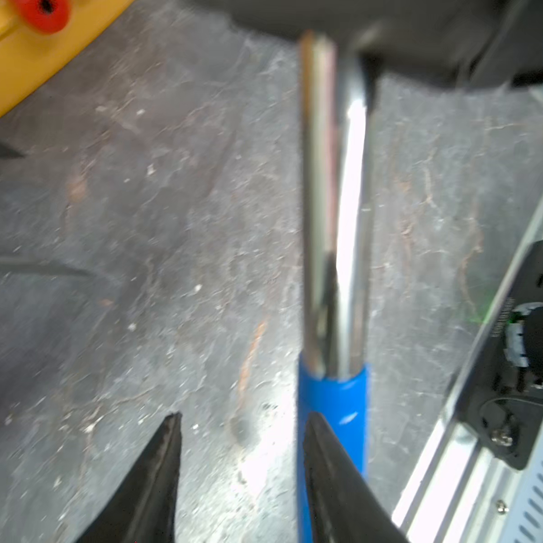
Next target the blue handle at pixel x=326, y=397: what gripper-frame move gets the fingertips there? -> 27 millimeters right, then 11 millimeters up, then 4 millimeters forward.
